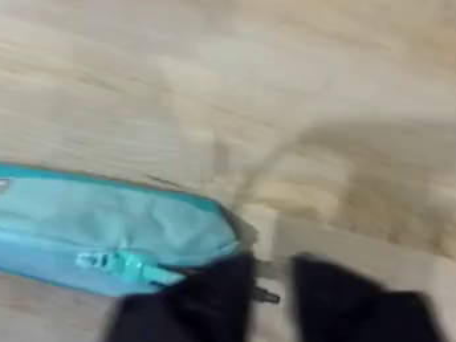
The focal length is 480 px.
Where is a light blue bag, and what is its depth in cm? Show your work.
Pixel: (100, 236)
Opposite edges: (51, 283), (70, 174)
Span in pixels = sqrt((70 - 51)^2 + (283 - 174)^2) = 111 px
True span ≈ 7.9 cm
Depth = focal length * true span / span in pixels = 480 * 7.9 / 111 = 34.2 cm
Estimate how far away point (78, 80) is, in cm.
37.8
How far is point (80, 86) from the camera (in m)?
0.378
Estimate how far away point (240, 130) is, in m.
0.373
